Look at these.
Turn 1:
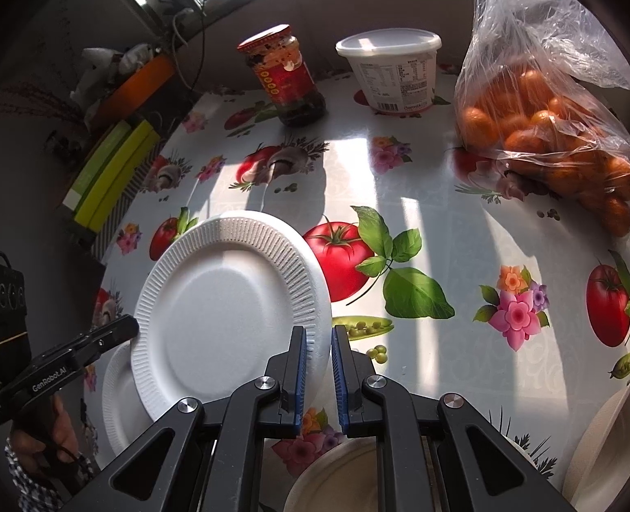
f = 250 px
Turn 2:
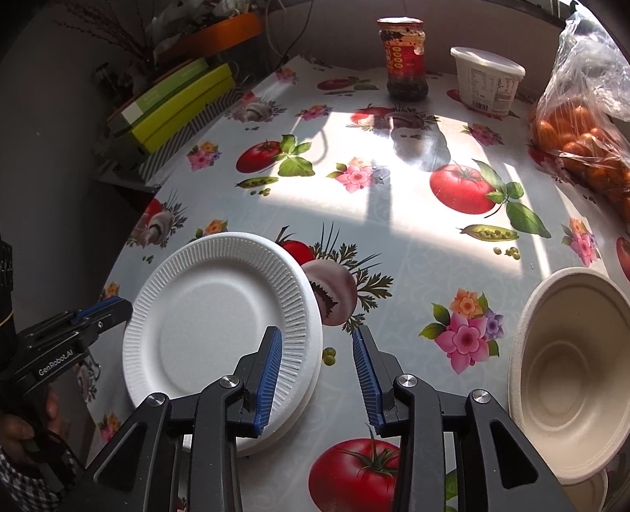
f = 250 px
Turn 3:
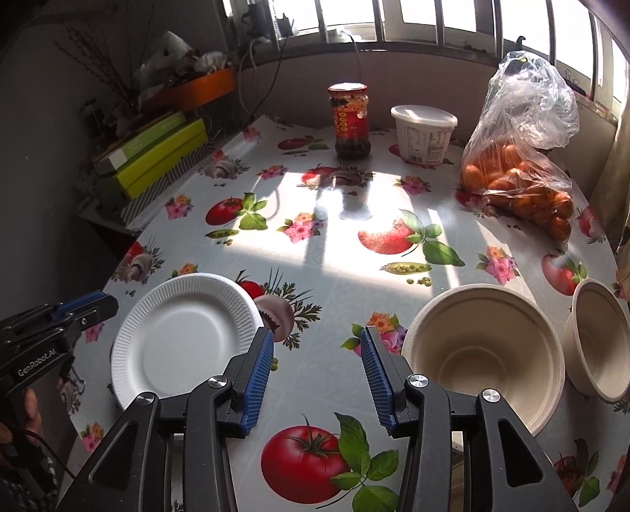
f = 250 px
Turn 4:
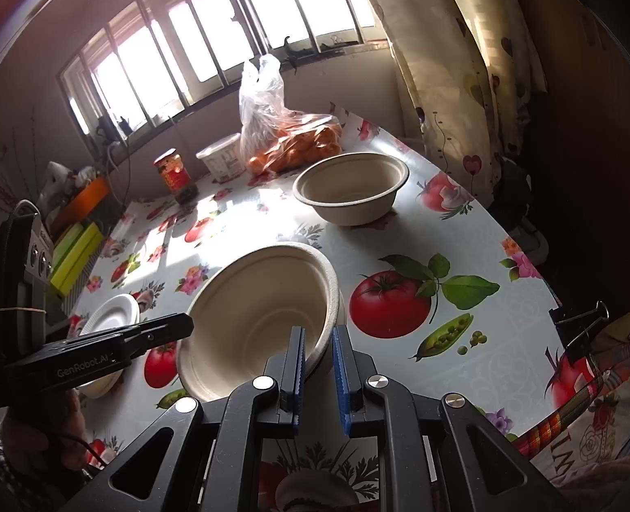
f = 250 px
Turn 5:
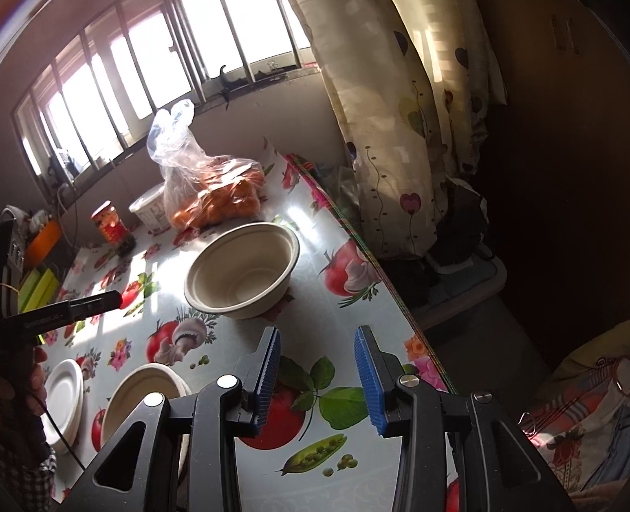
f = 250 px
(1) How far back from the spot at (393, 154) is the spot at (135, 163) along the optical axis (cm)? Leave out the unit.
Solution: 16.8
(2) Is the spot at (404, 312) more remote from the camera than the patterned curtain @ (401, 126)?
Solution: No.
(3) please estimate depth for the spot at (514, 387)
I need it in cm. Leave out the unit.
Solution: 56.9
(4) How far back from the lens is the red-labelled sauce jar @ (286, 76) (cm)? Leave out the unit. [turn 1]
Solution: 23.2
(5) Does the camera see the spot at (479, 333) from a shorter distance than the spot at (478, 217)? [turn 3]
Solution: Yes.
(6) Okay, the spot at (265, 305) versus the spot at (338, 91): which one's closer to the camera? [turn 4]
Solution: spot at (265, 305)
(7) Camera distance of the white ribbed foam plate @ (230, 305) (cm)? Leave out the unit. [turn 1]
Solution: 16.2
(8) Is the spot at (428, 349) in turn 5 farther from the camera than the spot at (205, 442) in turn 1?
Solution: Yes.
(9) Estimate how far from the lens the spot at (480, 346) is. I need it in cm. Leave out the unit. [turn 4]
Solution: 14.4
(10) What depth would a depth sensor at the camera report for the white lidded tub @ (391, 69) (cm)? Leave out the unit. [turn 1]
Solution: 18.9
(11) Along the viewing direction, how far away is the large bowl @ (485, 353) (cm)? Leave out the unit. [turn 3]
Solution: 16.7
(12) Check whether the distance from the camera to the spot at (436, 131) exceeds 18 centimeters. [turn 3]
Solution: Yes.
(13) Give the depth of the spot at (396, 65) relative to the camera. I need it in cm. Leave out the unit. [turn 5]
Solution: 31.4
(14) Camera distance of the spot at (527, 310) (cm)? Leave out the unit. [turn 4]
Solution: 14.4
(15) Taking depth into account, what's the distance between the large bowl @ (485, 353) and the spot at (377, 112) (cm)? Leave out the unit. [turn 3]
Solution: 56.8
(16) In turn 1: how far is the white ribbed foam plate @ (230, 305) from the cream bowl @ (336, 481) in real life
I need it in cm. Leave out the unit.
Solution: 13.0
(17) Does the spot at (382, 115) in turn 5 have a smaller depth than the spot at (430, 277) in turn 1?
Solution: No.
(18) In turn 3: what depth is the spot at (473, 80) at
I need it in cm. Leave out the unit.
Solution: 36.9
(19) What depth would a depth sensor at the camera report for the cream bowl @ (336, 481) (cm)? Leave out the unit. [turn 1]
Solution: 9.0
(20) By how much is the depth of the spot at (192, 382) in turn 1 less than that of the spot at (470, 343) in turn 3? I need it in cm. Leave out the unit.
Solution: 3.1
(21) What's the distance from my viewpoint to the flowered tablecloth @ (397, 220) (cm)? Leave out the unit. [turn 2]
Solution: 19.9
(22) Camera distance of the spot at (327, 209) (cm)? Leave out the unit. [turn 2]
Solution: 22.5
